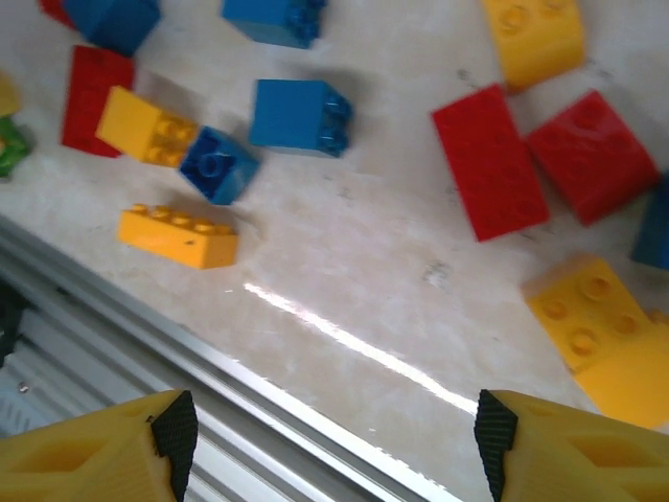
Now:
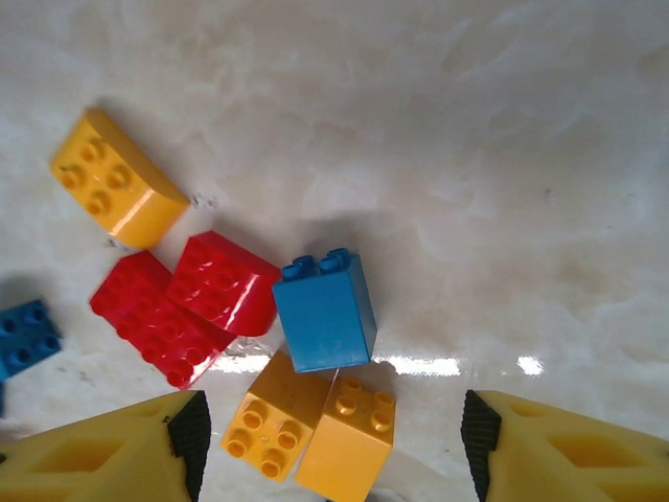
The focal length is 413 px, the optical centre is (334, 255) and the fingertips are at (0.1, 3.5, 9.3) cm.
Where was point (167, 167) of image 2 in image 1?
[589, 20]
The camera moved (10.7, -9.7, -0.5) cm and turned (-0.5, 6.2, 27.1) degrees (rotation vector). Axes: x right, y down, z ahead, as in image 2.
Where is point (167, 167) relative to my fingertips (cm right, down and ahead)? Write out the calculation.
Same point in image 1: (589, 20)
Lens distortion: small
Without the rotation = (589, 20) rotated by (0.5, -6.2, -27.1) degrees = (406, -52)
Shift in x = 406 − 167 = 239 px
Pixels from centre = 406 − 334 = 72 px
Depth = (focal length × move right − pixels from centre × move ahead) / shift = (413 × 10.7 − 72 × (-0.5)) / 239 = (4419.1 − (-36)) / 239 = 4455.1 / 239 = 18.6 cm
Right of the camera = (x − centre x) × depth / focal length = (167 − 334) × 18.6 / 413 = -7.5 cm
Down from the camera = (y − centre y) × depth / focal length = (167 − 255) × 18.6 / 413 = -4.0 cm
Offset = (right, down, depth) − fingertips = (-7.5, -4.0, 18.6) − (0.1, 3.5, 9.3) = (-7.6, -7.5, 9.3) cm
Between the fingers? no
